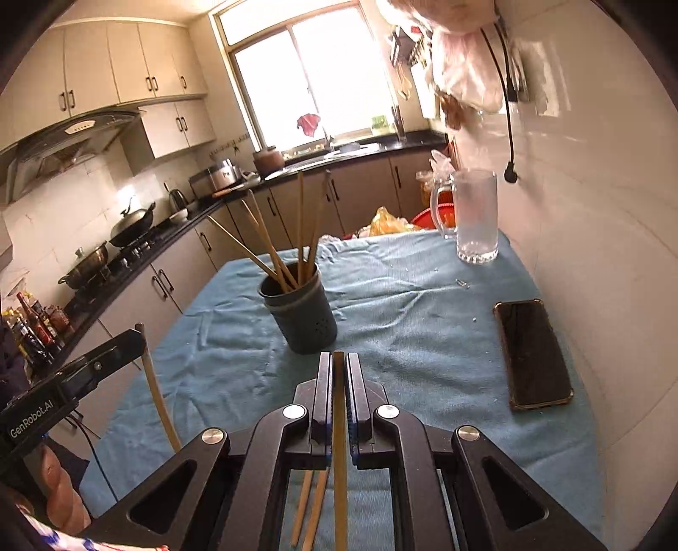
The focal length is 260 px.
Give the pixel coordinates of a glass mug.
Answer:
(475, 221)

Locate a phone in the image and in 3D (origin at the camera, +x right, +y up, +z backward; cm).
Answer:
(532, 352), at (23.0, -6.9, -23.3)

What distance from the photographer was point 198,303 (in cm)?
55.8

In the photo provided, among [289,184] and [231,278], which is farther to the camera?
[289,184]

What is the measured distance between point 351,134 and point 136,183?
1.664m

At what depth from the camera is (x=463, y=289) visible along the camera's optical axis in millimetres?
363

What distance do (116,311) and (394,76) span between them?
82.21 inches

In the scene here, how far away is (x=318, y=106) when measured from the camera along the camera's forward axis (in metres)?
1.635

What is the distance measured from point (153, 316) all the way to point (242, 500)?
1.271 meters

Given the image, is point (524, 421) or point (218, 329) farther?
point (218, 329)

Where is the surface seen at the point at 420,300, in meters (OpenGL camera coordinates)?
(0.127, -0.011, -0.373)

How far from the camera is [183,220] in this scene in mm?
1371

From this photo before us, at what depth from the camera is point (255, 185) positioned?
1479 mm

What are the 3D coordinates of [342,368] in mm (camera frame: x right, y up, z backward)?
(4, -35, -118)

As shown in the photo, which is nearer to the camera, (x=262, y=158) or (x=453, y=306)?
(x=453, y=306)

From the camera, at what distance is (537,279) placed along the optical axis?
488 mm

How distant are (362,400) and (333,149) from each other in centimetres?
186.5

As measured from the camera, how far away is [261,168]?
1.728 meters

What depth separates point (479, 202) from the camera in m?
0.346
